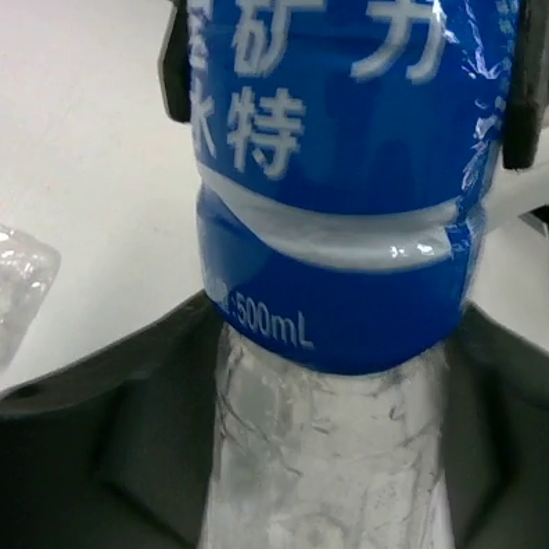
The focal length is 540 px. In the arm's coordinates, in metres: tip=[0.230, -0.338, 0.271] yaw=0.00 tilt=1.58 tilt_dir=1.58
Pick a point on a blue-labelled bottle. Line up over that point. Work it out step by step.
Blue-labelled bottle: pixel (352, 18)
Spot straight below the gripper: (44, 492)
Offset right in the image ≈ -0.050 m (measured in the arm's xy plane; from this camera angle, the point appears right of the landing spot)
Offset up in the image ≈ -0.015 m (measured in the arm's xy plane; from this camera angle, the point appears above the landing spot)
Image right, in the arm's axes = (cos(yaw), sin(yaw)) = (cos(0.00), sin(0.00)) = (1.000, 0.000)
Image up, in the arm's axes = (-sin(yaw), cos(yaw)) = (0.000, 1.000)
Move = offset right × image right + offset up × image up = -0.050 × (1.000, 0.000) + (-0.015) × (0.000, 1.000) = (-0.050, -0.015) m
Goal = tip + move = (0.230, -0.338) + (-0.050, -0.015) = (0.180, -0.353) m
Distance to move = √((-0.050)² + (-0.015)²) = 0.052 m
Lined up already (within 0.02 m)? 0.052 ≥ 0.02, so no
